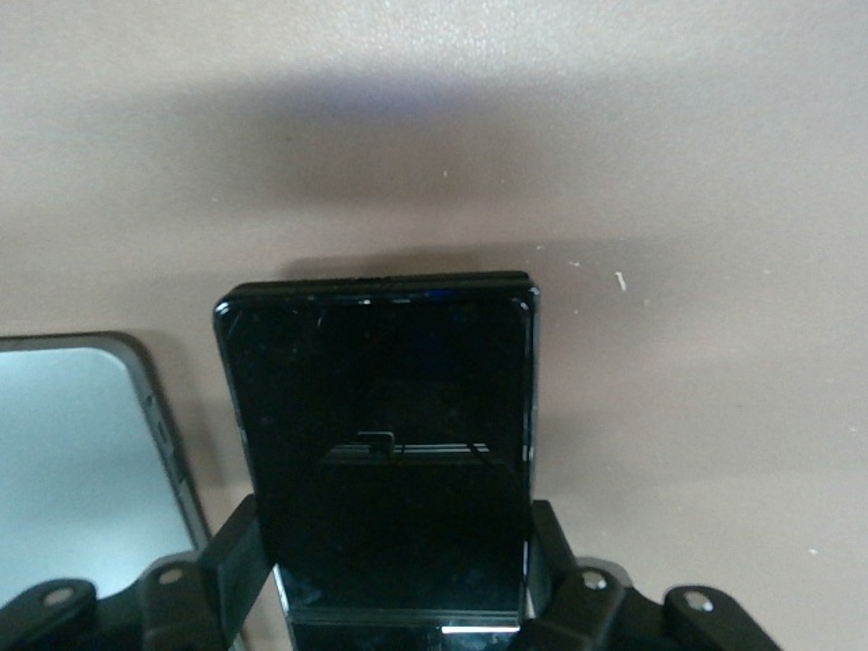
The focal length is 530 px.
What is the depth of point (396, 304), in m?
0.112
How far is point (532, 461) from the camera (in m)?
0.129
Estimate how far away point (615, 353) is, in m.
0.157
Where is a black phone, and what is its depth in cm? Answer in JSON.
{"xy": [384, 392], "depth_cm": 12.1}
